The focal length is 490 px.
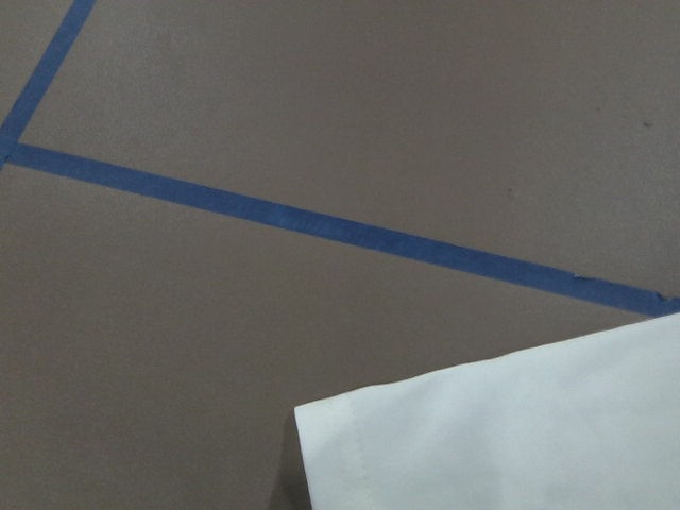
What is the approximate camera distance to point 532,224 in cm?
19.2

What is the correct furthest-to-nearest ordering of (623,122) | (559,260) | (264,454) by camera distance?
(623,122), (559,260), (264,454)

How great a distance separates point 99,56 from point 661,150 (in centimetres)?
24.5

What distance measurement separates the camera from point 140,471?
0.16m

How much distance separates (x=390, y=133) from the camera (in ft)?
0.68

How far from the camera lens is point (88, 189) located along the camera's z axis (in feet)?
0.64

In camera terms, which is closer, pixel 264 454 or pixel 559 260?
pixel 264 454

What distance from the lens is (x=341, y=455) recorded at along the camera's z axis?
16.1cm

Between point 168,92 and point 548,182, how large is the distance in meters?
0.16

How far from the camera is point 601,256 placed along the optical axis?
0.19 m

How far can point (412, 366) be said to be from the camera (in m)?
0.17

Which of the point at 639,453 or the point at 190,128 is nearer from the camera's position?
the point at 639,453

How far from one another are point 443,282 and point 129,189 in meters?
0.13

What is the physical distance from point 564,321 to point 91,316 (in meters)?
0.17

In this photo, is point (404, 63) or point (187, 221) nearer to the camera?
point (187, 221)

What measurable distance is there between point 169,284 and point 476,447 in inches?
4.79

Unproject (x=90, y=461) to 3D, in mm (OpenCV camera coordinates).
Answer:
(-81, 66, 161)

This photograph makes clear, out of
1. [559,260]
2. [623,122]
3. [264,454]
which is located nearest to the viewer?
[264,454]

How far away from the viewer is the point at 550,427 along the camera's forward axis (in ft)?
0.54

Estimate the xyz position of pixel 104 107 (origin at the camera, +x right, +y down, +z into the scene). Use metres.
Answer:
(-0.100, -0.064, 0.209)

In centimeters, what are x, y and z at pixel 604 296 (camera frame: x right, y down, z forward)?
(9.7, 1.4, 18.2)

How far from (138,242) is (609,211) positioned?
0.601 feet

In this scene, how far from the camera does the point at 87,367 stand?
17.1 centimetres
